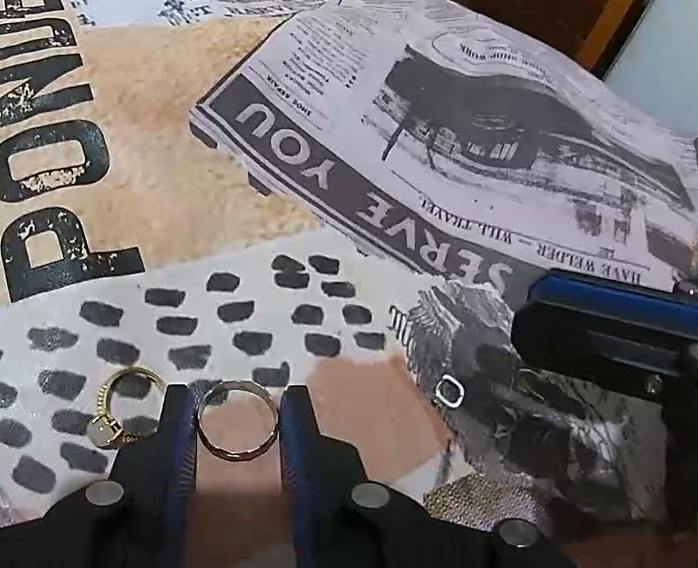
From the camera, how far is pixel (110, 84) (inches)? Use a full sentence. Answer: The camera sees pixel (110, 84) at a depth of 5.9 inches.
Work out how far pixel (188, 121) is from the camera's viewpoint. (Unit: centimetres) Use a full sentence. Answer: The depth of pixel (188, 121) is 16.0 centimetres.
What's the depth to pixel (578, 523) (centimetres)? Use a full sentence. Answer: From the viewpoint of this photo, pixel (578, 523) is 13.9 centimetres away.
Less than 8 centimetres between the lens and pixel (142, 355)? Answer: No
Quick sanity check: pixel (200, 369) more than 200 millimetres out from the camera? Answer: No
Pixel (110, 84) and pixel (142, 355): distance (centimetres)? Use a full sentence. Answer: distance from pixel (110, 84) to pixel (142, 355) is roughly 10.0 centimetres
